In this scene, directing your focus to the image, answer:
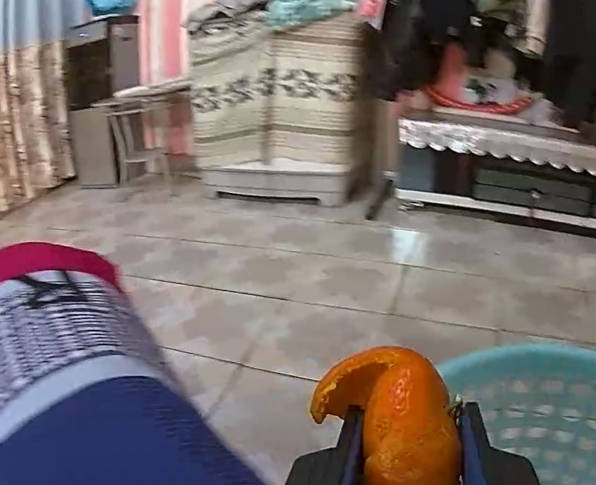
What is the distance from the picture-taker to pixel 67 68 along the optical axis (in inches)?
95.26

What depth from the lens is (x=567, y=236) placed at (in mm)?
1648

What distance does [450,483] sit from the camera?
8.5 cm

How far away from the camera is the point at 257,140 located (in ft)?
6.32

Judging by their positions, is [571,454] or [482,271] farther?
[482,271]

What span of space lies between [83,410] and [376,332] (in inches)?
37.89

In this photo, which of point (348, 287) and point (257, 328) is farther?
point (348, 287)

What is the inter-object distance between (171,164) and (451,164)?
158.1cm

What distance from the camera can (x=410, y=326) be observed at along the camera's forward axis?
1.15 metres

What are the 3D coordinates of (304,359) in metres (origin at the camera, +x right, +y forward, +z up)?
(0.011, 1.052, -0.276)

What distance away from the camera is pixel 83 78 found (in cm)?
241.8

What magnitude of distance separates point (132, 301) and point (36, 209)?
1558 millimetres

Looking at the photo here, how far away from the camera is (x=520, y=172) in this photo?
1670 millimetres

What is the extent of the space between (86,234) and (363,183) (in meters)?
1.32

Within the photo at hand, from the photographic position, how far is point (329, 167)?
6.243 feet

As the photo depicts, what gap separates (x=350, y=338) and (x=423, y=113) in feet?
3.91

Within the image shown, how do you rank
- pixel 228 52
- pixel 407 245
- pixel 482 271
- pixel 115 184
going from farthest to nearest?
pixel 115 184, pixel 228 52, pixel 407 245, pixel 482 271

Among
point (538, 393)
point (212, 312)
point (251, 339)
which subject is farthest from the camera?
point (212, 312)

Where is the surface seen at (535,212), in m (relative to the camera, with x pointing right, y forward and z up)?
(0.974, 1.691, 0.150)

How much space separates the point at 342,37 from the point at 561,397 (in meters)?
1.67

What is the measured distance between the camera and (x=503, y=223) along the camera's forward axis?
177.1cm

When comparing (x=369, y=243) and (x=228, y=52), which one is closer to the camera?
(x=369, y=243)

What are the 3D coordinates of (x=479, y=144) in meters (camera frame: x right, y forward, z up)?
(0.712, 1.689, 0.415)
